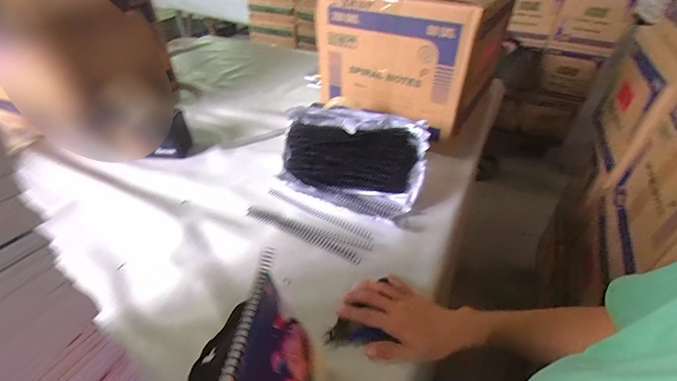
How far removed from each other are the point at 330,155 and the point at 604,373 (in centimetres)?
48.2

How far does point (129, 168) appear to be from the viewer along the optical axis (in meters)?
0.711

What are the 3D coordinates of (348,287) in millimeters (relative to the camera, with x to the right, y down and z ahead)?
(14, 140, 483)

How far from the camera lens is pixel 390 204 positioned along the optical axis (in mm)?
609

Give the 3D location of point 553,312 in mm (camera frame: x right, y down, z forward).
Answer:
(250, 142, 389)

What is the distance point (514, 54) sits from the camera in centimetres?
172.3

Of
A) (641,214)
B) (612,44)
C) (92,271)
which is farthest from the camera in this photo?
(612,44)

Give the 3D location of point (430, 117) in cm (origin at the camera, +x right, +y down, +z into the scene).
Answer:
(19.4, -15.5, 71.0)

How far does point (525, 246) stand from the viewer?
4.991 feet

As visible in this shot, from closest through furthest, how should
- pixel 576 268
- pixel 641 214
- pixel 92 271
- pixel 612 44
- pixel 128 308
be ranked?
pixel 128 308, pixel 92 271, pixel 641 214, pixel 576 268, pixel 612 44

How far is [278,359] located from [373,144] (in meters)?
0.415

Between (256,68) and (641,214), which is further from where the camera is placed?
(256,68)

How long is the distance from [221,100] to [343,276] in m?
0.691

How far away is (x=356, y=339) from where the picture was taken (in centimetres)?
42.4

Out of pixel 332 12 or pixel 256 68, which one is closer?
pixel 332 12

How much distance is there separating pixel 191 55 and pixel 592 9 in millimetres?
1938

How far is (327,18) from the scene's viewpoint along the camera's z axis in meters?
0.700

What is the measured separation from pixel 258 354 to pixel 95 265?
401 millimetres

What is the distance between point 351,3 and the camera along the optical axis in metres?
0.655

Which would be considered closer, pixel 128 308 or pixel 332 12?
pixel 128 308

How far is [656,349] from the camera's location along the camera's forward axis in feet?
0.684

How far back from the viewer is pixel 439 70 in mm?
639

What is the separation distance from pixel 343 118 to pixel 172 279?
38.6cm
